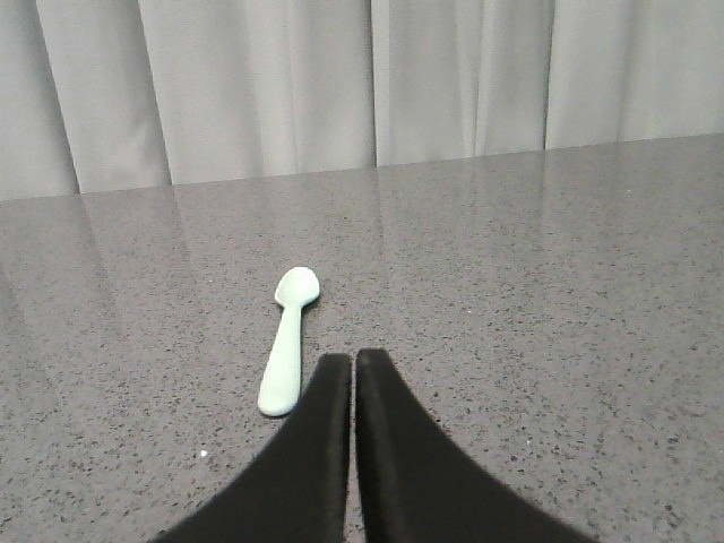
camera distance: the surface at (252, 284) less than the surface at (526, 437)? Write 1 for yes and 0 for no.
0
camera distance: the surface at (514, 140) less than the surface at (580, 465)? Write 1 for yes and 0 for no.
0
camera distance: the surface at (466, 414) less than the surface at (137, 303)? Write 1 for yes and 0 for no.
1
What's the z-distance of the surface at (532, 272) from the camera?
About 42.7 cm from the camera.
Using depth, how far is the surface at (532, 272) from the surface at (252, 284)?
Close to 21.5 cm.
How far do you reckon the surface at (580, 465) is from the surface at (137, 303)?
It's about 32.4 cm.
